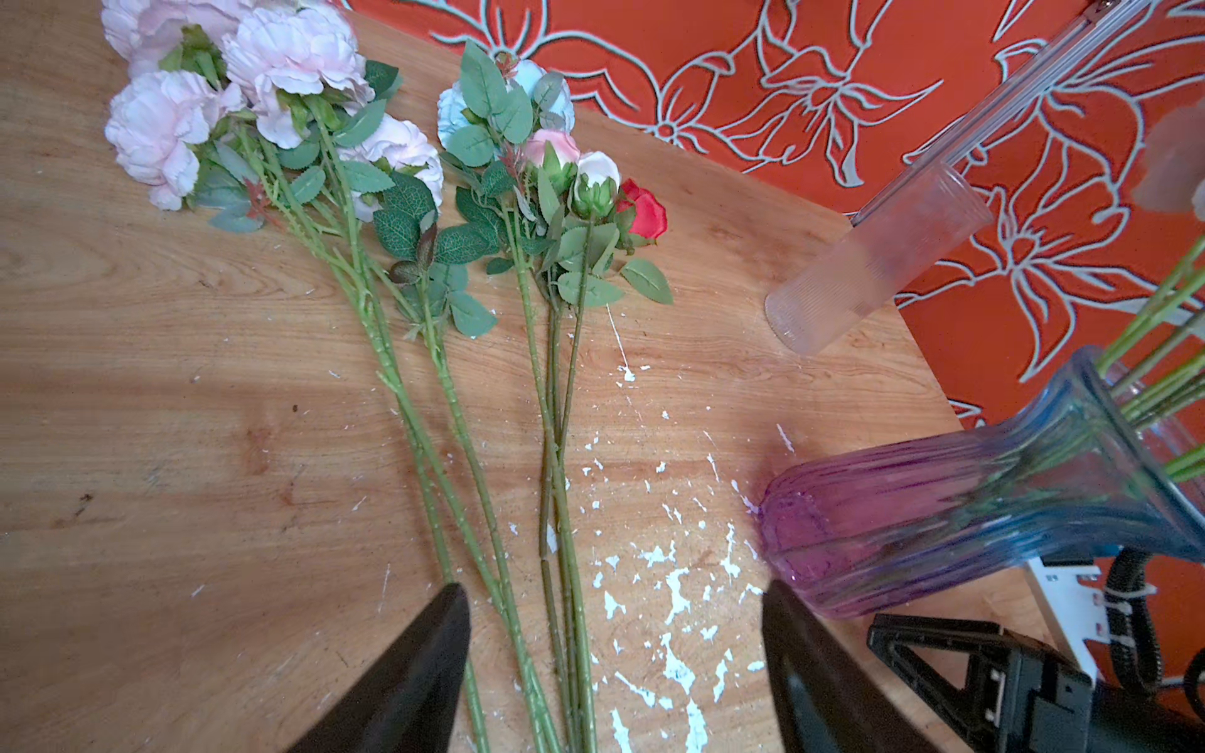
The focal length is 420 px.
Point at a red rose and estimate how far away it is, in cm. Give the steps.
Location: (650, 223)
Edges: (620, 187), (660, 235)
Size in the image = sqrt((660 - 620)**2 + (235 - 187)**2) = 62 px
Physical size ~ 5.8 cm
Depth = focal length * physical size / size in the image = 420 * 5.8 / 62 = 39.3 cm
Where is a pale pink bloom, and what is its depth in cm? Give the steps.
Location: (165, 111)
Edges: (132, 176), (195, 74)
Size in the image = sqrt((195 - 132)**2 + (176 - 74)**2) = 120 px
Physical size ~ 6.3 cm
Depth = focal length * physical size / size in the image = 420 * 6.3 / 120 = 22.1 cm
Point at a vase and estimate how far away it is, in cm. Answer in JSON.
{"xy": [889, 524], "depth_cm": 26.0}
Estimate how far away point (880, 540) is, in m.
0.27
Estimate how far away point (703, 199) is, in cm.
56.6
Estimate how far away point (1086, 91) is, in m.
0.57
